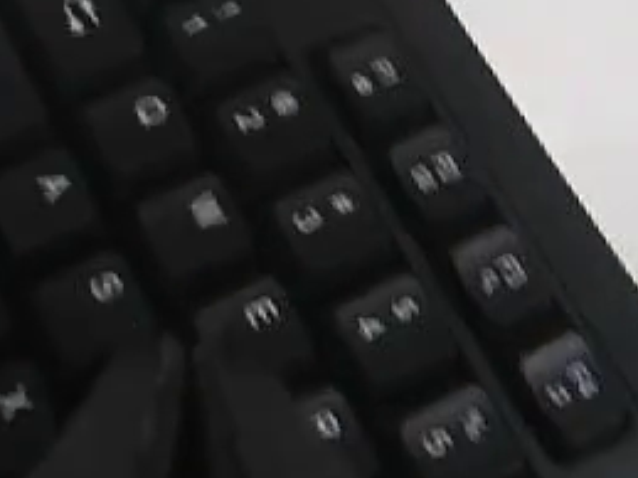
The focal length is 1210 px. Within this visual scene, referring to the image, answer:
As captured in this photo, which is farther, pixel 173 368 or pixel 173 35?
pixel 173 35

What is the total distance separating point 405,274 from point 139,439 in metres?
0.098

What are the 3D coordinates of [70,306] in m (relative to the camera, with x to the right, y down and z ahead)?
(-0.036, 0.010, 0.174)

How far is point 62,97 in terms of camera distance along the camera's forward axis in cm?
18.5

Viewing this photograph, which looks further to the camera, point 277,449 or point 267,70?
point 267,70

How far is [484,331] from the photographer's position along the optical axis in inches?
7.32

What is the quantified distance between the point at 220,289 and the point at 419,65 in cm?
5.1

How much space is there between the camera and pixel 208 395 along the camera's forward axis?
0.101 meters

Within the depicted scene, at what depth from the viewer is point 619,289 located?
0.194m

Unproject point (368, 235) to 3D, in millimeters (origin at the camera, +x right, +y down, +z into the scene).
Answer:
(7, -1, 186)

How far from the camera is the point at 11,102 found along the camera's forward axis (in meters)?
0.182

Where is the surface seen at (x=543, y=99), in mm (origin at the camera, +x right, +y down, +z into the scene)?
(40, -25, 226)

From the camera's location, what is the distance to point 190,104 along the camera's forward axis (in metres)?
0.188

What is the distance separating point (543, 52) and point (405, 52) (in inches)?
1.66

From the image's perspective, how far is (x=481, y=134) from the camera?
7.74 inches

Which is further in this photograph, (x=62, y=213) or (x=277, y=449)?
(x=62, y=213)

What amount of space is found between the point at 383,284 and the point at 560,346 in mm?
27

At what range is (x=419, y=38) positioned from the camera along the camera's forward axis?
0.200 m

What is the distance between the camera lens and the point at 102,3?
0.621 feet

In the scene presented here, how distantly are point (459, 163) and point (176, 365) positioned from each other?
9.6 centimetres

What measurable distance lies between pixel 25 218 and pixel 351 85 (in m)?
0.055
